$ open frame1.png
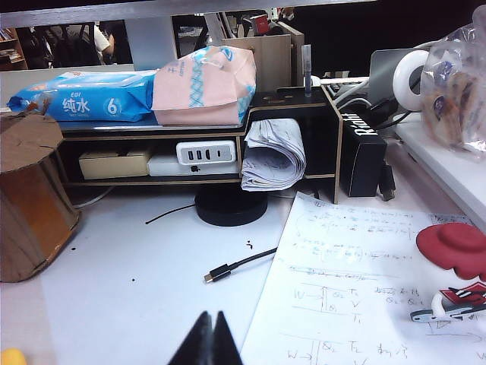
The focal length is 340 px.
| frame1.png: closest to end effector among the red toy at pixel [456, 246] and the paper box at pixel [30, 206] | the red toy |
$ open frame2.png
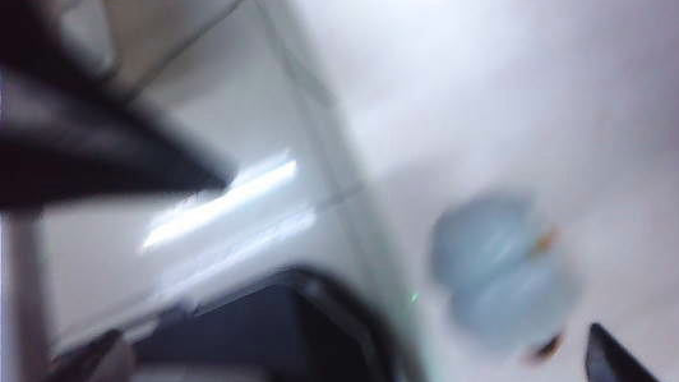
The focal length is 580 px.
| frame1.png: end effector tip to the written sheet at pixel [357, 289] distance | 10.5 inches |
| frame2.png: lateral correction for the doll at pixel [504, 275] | 1.2 inches to the right |
